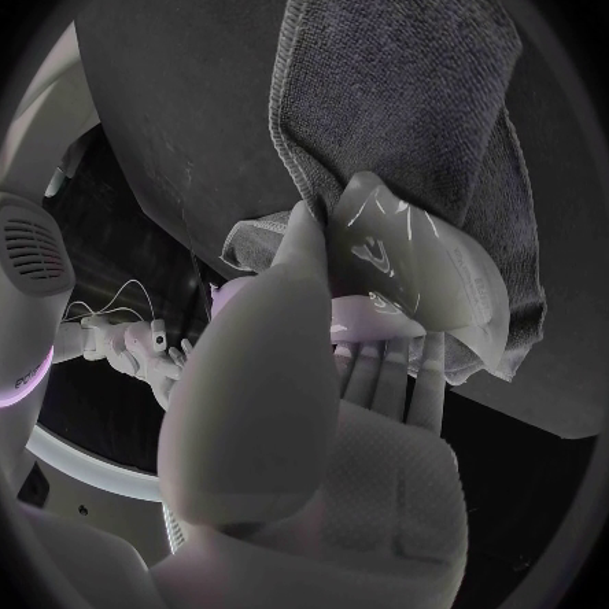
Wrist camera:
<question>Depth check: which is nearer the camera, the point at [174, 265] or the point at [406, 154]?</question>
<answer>the point at [406, 154]</answer>
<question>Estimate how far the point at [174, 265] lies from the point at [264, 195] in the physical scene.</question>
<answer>125.8 centimetres</answer>
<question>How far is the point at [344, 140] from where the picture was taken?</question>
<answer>7.4 centimetres</answer>
